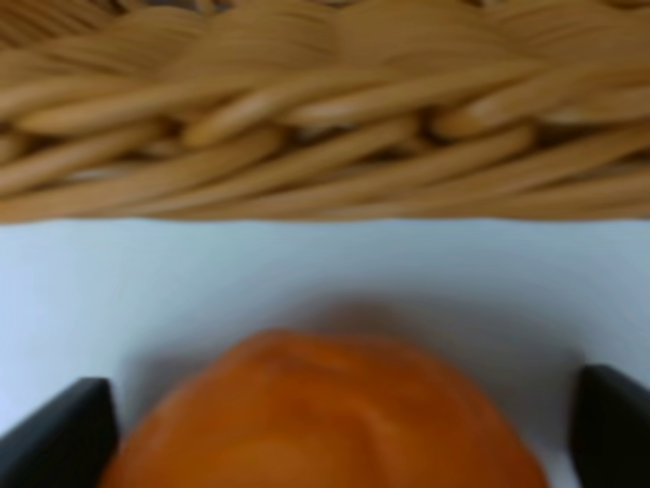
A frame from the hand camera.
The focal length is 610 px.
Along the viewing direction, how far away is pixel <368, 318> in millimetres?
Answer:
127
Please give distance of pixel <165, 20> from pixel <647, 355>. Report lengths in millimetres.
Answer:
118
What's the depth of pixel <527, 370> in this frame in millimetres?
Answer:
127
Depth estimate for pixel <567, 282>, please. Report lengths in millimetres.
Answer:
129
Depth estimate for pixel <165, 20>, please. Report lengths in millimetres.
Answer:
118
